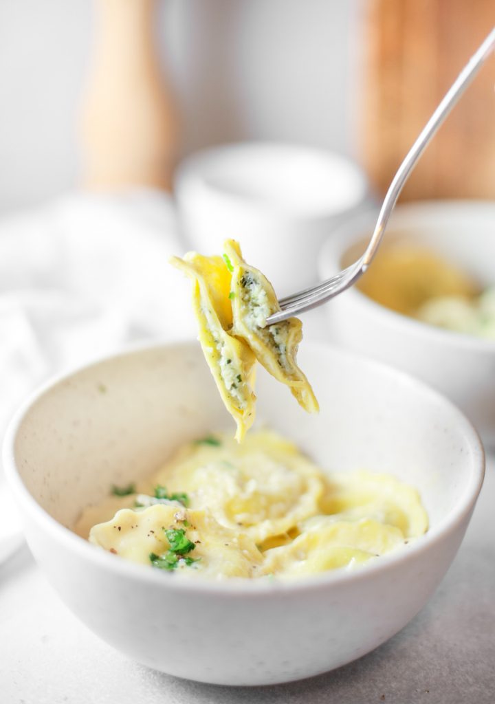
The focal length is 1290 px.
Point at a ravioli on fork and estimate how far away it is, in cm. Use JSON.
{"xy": [242, 331], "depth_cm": 40.2}
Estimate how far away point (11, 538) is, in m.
0.433
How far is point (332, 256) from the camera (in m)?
0.543
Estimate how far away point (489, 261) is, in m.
0.600
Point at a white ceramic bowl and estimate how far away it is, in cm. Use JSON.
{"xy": [268, 203], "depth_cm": 67.8}
